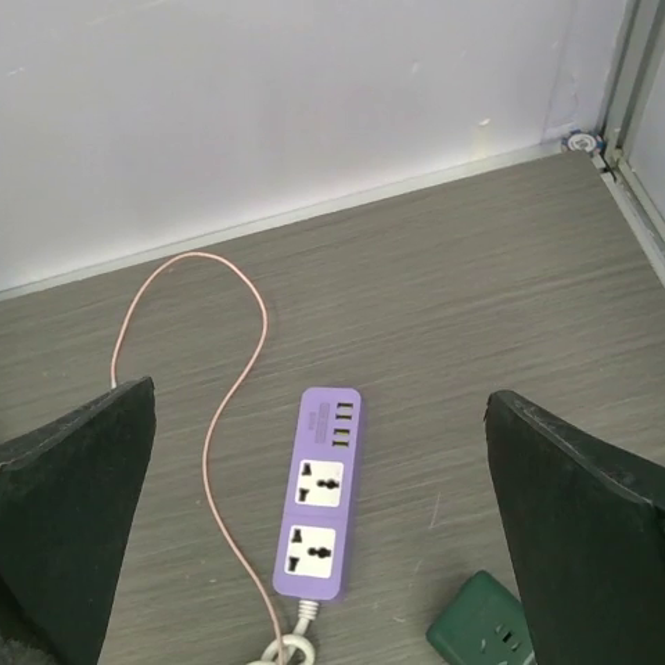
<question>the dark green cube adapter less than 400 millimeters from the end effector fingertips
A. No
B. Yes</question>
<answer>B. Yes</answer>
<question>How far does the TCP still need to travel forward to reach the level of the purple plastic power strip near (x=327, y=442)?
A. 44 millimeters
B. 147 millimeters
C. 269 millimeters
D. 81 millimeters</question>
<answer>B. 147 millimeters</answer>
